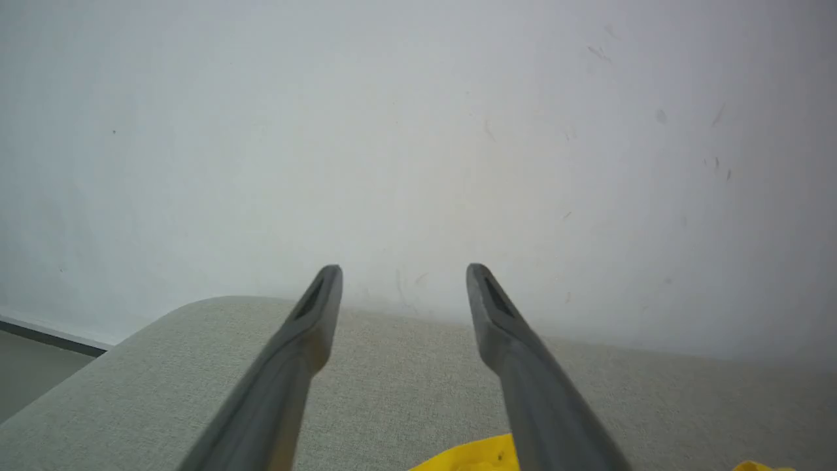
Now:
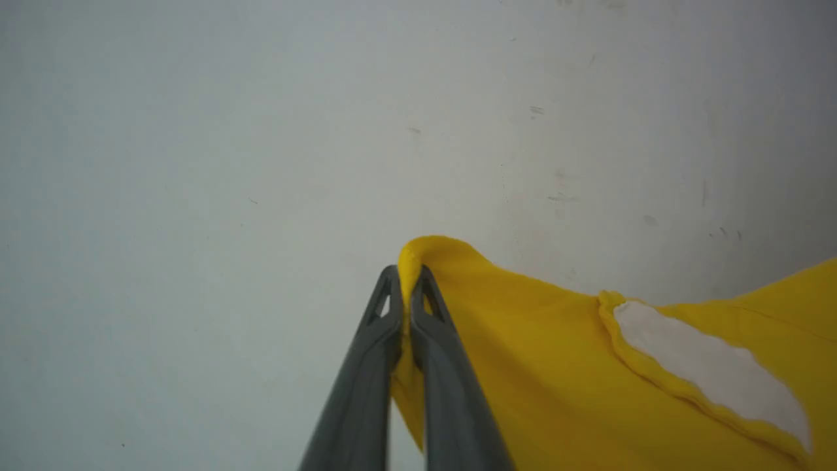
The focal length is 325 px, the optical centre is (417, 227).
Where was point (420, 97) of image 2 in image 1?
out of view
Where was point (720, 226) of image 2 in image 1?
[685, 118]
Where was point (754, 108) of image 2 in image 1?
[754, 20]
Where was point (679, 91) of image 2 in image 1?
out of view
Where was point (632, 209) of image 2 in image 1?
[619, 71]
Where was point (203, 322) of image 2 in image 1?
[219, 41]
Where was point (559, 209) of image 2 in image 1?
[560, 45]
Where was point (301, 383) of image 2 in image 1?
[281, 135]
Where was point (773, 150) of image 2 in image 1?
[756, 65]
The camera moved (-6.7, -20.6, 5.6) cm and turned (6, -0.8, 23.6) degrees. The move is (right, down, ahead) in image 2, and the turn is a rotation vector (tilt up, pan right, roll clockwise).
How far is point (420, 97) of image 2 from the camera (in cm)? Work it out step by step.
Match in image 1: out of view, so can't triangulate
Depth by eye ≈ 32.4 cm
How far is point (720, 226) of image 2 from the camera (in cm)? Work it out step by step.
Match in image 1: (685, 118)
Lens distortion: too large to triangulate
Depth by eye ≈ 32.9 cm
